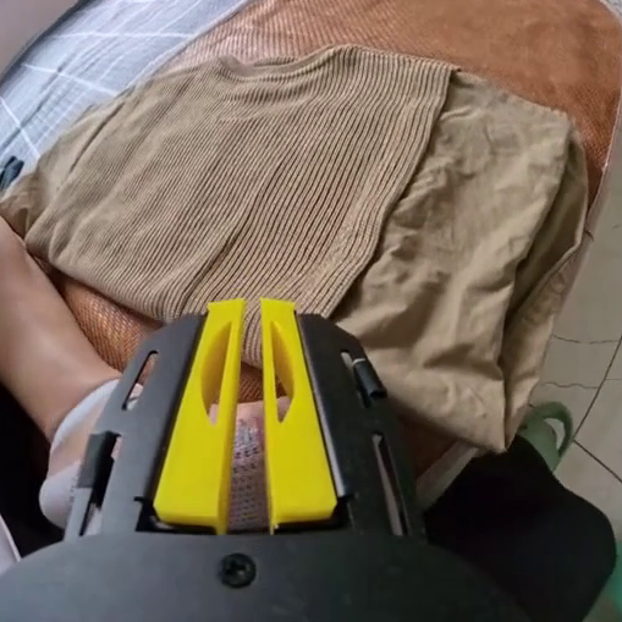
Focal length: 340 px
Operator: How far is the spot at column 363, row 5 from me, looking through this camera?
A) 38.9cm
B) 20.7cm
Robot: A
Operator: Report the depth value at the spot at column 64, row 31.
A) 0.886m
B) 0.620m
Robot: A
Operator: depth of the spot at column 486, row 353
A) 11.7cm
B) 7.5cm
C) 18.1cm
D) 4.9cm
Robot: C
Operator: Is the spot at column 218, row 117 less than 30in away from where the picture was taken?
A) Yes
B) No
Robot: A
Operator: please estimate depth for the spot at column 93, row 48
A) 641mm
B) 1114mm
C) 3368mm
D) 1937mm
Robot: A
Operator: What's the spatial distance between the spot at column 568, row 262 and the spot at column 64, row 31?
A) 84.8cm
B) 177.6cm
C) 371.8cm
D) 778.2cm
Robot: B
